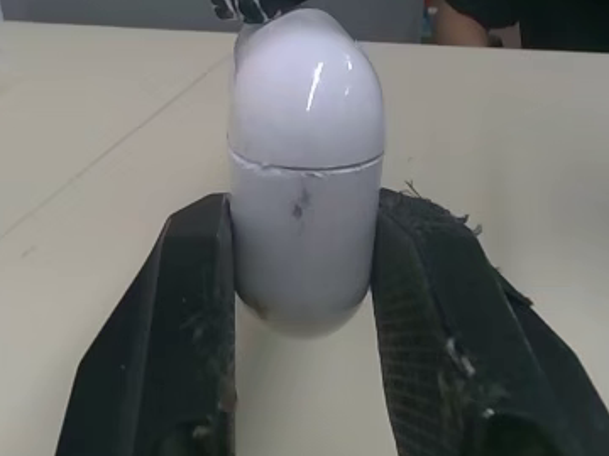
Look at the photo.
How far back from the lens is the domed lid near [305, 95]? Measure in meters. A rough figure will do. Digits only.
0.08

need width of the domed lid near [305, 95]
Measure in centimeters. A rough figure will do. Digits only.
2

